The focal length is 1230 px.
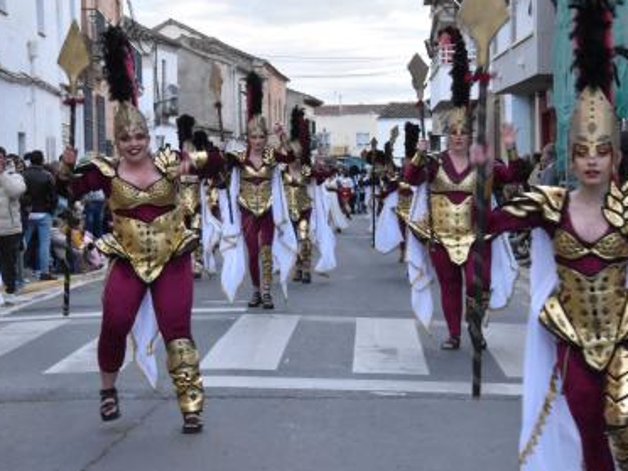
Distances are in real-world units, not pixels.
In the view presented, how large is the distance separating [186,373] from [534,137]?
24.9 metres

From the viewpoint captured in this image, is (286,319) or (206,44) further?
(206,44)

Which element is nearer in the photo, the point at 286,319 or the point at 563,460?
the point at 563,460

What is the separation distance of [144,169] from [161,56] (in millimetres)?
48920

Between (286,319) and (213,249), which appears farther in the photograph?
(213,249)

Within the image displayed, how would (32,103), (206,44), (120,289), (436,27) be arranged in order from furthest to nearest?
(206,44) > (436,27) > (32,103) > (120,289)

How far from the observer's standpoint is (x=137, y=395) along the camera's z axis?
334 inches

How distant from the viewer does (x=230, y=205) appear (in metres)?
13.7

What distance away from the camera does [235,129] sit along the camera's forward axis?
79816 mm

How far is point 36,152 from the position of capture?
1813 cm

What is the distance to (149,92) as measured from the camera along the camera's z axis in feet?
170

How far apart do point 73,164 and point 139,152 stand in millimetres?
691

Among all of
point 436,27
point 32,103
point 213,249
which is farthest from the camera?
point 436,27

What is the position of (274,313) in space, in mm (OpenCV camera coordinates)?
(-415, 812, 12891)

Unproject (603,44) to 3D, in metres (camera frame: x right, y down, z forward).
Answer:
(1.19, -0.79, 5.08)

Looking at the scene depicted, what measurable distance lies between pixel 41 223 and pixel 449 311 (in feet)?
29.0

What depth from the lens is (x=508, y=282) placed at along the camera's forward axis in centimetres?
1086

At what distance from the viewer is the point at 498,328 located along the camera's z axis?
1224cm

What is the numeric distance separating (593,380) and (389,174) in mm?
14349

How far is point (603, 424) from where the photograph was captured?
4.88 m

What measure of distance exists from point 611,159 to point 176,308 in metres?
3.17

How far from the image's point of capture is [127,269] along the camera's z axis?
24.3 feet

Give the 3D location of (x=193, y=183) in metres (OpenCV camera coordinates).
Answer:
(-1.46, -0.63, 14.96)
